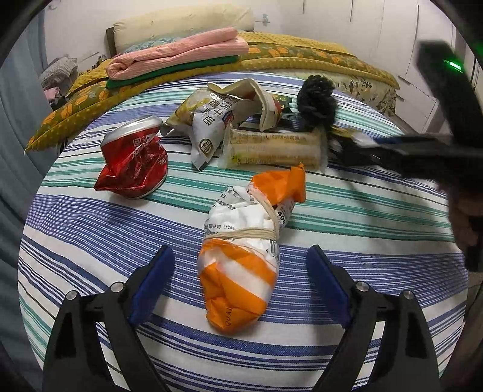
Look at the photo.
Question: Would the lens need a shorter focus distance for the orange-white wrapper @ (237, 270) than for the crushed red can @ (135, 169)?
Answer: yes

Question: If you sort the orange-white wrapper @ (237, 270) and the crushed red can @ (135, 169) by x ascending, which is at index 0, the crushed red can @ (135, 169) or the orange-white wrapper @ (237, 270)?
Answer: the crushed red can

Question: If your gaze crosses the photo side to side and lands on the orange-white wrapper @ (237, 270) earlier than the crushed red can @ (135, 169), which edge is it heading toward, left or right?
Answer: left

Question: If the items were numbered upward starting from the bottom of the picture, which of the orange-white wrapper @ (237, 270) or the crushed red can @ (135, 169) gets the smaller number?
Answer: the orange-white wrapper

Question: Cutting the print down the middle and keeping only the left piece, would you still have most of the striped cloth @ (379, 225)?
Answer: no

